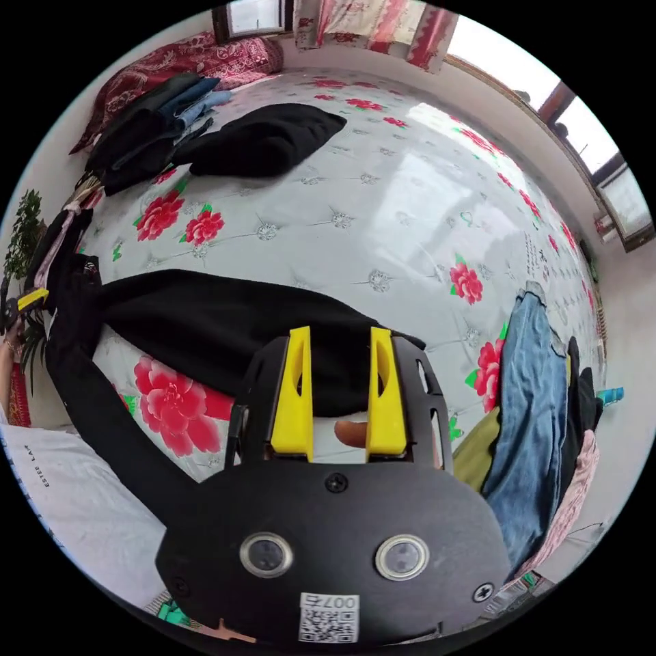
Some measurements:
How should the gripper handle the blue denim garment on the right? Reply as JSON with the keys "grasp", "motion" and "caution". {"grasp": "pinch a single edge of the denim", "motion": "lift slowly, then lay it flat", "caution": "avoid dragging the neighbouring clothes along"}
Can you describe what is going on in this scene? A black gripper with yellow fingers is held over a pale, shiny surface printed with red flowers. Dark clothing lies spread out beneath it, with more clothes piled near the far left and along the right side. Windows let in daylight at the top and right.
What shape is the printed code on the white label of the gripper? The printed code is square.
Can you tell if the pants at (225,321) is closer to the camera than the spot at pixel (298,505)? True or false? false
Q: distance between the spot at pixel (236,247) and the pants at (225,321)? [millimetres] A straight line from the spot at pixel (236,247) to the pants at (225,321) would be 130 mm long.
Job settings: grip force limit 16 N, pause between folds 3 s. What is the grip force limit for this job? 16 N
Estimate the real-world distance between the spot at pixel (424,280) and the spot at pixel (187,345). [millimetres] distance from the spot at pixel (424,280) to the spot at pixel (187,345) is roughly 387 mm
